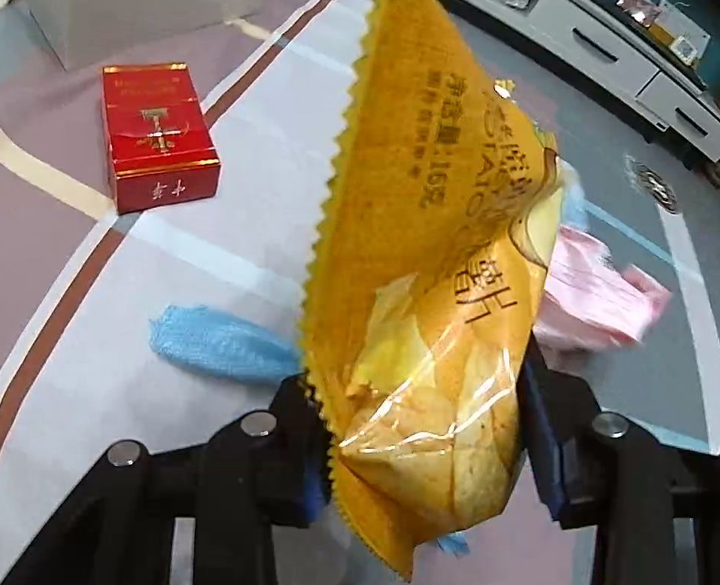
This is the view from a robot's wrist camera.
Q1. Pixel 340,465 is how far from the camera?
A1. 8.7 centimeters.

Q2. Tell me the distance from the viewpoint to pixel 470,126.
A2. 7.8 centimeters.

Q3. is pixel 162,358 further away than 10 centimeters from cam
Return a boolean.
A3. True

Q4. Give the depth of pixel 307,230 relative to the camera.
A4. 25.1 centimeters.

Q5. Camera distance of pixel 257,340?
A5. 18.8 centimeters.

Q6. How far does the camera sit from pixel 676,187?
A6. 161.0 centimeters.

Q7. depth from camera for pixel 138,418
A7. 17.1 centimeters.

